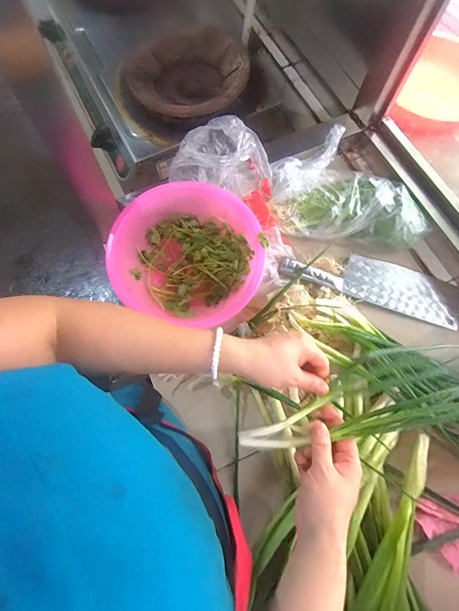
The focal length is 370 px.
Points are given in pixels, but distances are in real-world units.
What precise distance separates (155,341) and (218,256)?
294 millimetres

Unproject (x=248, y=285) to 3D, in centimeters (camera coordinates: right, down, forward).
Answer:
(2.8, -3.3, 57.1)

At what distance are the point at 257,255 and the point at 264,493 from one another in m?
0.34

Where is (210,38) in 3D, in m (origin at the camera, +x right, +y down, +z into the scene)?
(-0.040, -0.571, 0.728)

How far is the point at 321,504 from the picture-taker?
1.225ft

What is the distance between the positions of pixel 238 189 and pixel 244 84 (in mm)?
230

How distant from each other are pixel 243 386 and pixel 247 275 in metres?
0.17

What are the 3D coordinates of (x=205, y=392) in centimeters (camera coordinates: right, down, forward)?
(-3.9, 13.1, 57.8)

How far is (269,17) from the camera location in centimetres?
79.8

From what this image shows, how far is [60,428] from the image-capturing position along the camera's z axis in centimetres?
23.0

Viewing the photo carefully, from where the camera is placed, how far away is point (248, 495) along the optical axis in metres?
0.55

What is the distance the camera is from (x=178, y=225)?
0.63 meters

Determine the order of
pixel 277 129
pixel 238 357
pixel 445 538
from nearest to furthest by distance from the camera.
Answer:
pixel 238 357 < pixel 445 538 < pixel 277 129

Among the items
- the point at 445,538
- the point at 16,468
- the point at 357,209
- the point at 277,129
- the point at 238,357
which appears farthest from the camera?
the point at 277,129

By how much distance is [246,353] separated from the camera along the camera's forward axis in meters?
0.39

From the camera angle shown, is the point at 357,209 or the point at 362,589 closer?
the point at 362,589

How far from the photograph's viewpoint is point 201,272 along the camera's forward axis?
2.016 feet

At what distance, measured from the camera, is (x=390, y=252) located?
2.237ft

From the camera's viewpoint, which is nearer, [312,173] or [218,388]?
[218,388]

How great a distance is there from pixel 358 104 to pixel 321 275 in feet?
1.12

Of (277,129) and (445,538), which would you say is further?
(277,129)

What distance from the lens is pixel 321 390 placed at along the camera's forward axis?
430mm

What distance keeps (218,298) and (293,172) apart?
27.0 cm
